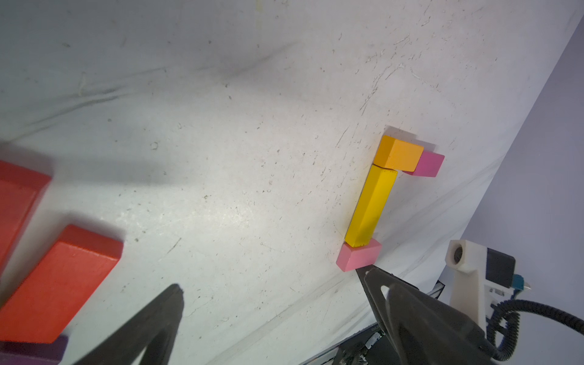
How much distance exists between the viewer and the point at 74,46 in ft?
0.291

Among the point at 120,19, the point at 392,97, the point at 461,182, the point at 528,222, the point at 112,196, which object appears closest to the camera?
the point at 120,19

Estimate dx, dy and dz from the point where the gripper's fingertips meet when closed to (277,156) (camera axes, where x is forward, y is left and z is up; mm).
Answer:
(64, 8, 67)

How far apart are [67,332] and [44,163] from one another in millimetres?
107

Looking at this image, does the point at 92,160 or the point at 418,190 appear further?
the point at 418,190

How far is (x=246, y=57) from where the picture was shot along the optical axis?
0.405ft

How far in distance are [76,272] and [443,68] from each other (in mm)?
342

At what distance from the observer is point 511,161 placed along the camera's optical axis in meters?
0.452

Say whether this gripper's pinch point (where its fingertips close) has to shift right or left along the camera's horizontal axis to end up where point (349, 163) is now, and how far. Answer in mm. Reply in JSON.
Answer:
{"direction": "right", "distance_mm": 61}

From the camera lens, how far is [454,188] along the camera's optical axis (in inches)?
14.31

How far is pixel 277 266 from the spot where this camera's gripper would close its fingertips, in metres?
0.115

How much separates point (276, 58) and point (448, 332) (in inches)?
5.87

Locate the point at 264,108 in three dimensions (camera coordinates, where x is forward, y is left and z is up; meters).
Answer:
(0.140, 0.015, 0.046)

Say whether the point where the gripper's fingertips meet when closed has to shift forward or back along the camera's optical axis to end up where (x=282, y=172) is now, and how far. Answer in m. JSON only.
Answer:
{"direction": "forward", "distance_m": 0.072}

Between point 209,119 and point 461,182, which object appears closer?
point 209,119

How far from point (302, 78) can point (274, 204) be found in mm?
95

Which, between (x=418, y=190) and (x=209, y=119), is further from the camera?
(x=418, y=190)

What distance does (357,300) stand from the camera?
335mm

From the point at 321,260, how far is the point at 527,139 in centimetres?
53.7

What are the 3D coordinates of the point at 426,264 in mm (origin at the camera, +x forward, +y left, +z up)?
(441, -300, -170)

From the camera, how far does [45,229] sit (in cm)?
10.6

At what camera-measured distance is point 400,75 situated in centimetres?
19.3

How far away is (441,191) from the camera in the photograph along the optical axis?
34.0 centimetres

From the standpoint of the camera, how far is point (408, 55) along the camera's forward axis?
0.189 meters

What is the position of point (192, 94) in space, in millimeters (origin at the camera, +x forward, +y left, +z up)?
(117, 54, 45)

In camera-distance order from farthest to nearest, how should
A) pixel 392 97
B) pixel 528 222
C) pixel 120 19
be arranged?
pixel 528 222, pixel 392 97, pixel 120 19

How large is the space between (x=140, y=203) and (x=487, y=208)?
2.217 feet
